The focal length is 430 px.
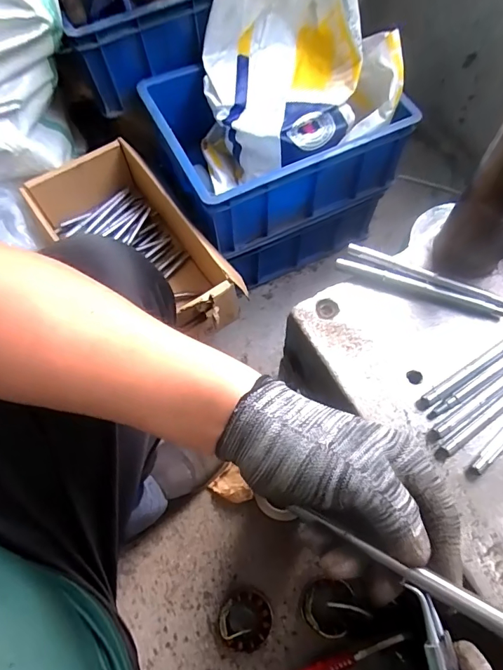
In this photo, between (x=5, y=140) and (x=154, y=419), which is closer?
(x=154, y=419)

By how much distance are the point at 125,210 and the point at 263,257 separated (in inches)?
10.63

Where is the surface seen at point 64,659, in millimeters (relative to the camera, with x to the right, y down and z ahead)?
(-124, 216, 271)

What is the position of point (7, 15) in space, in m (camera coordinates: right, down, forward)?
(-0.319, -0.415, 0.639)

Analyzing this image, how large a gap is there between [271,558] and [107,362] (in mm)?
577

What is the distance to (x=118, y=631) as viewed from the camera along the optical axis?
1.171ft

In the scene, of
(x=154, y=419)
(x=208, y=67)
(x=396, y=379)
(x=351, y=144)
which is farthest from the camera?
(x=208, y=67)

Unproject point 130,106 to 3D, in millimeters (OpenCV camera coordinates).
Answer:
(-200, -376, 788)

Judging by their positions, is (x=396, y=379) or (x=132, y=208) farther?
(x=132, y=208)

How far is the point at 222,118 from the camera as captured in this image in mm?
778

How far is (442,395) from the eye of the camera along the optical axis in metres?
0.36

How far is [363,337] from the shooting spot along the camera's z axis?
398 mm

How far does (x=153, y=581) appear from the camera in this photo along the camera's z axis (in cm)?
69.0

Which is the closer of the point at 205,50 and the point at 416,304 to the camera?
the point at 416,304

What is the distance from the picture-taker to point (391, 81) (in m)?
0.71

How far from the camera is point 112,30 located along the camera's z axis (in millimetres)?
699

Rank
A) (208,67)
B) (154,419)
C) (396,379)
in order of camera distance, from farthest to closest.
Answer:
1. (208,67)
2. (396,379)
3. (154,419)

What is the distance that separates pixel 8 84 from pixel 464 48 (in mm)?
884

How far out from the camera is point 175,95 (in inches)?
31.54

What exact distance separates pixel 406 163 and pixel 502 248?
743 millimetres

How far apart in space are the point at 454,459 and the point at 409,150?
927 millimetres

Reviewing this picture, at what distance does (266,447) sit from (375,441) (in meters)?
0.06

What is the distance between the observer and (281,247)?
0.86m
